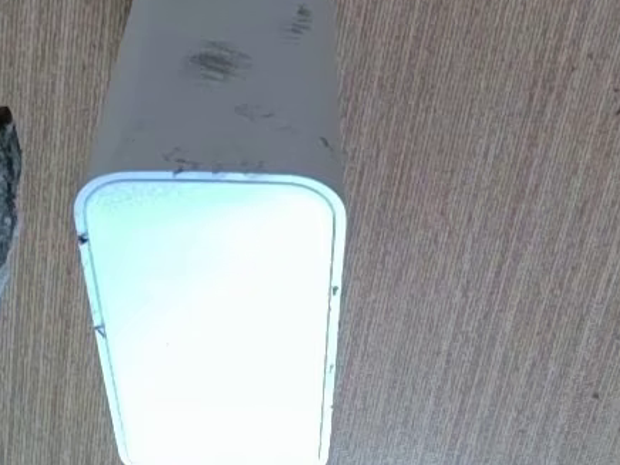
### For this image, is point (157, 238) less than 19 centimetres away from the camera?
Yes.

